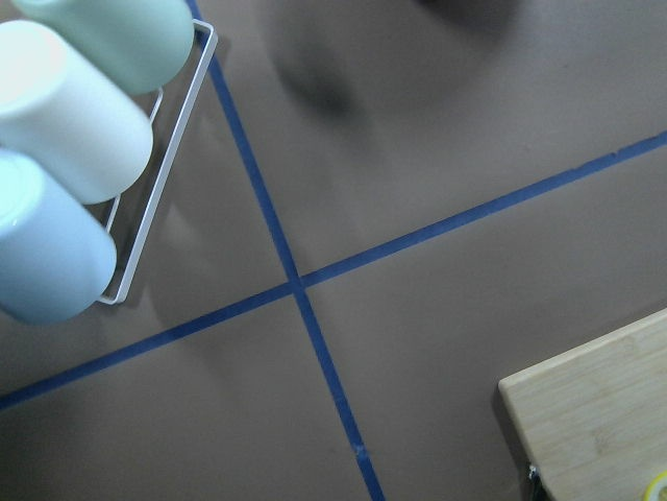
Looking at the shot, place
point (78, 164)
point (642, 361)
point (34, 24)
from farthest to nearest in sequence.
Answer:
point (642, 361), point (78, 164), point (34, 24)

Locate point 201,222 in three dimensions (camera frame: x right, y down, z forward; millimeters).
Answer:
(-106, -24, 387)

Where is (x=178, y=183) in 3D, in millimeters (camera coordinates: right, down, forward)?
(-125, -56, 390)

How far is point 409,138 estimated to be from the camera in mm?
386

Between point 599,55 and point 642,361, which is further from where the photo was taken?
point 599,55

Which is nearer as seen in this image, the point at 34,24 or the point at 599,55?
the point at 34,24

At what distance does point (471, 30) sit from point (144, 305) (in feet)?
1.119

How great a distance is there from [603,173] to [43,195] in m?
0.383

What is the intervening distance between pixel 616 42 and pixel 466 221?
7.37 inches

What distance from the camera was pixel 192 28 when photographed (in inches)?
12.05

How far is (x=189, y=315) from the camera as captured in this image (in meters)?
0.383

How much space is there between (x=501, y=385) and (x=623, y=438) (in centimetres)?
9.3

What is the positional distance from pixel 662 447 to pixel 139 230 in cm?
42.3

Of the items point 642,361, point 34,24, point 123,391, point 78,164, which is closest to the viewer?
point 34,24

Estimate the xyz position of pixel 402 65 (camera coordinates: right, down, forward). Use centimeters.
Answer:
(5.5, -15.1, 38.9)

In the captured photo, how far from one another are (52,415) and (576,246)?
0.432m

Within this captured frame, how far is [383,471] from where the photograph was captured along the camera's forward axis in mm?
370

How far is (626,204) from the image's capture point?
1.234ft

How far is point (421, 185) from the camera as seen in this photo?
38.3 cm

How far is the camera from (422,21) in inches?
15.37

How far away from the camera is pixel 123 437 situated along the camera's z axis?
1.243 ft

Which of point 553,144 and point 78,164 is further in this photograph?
point 553,144

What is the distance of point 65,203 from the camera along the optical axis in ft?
0.862
